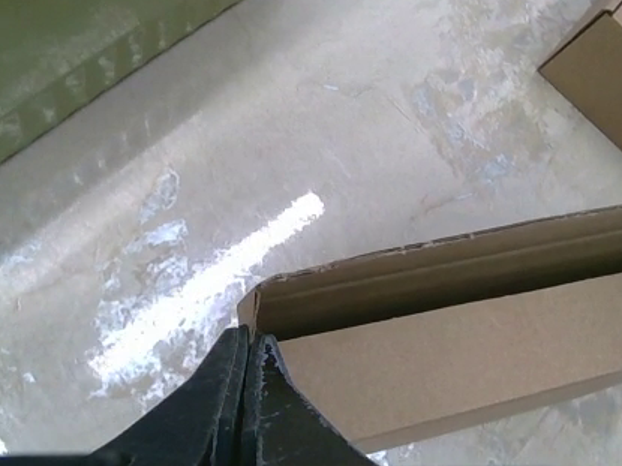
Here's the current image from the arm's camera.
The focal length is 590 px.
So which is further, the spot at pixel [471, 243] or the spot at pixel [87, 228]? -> The spot at pixel [87, 228]
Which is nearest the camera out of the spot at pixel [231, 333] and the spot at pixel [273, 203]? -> The spot at pixel [231, 333]
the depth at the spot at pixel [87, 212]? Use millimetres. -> ~281 mm
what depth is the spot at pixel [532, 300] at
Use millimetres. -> ~182 mm
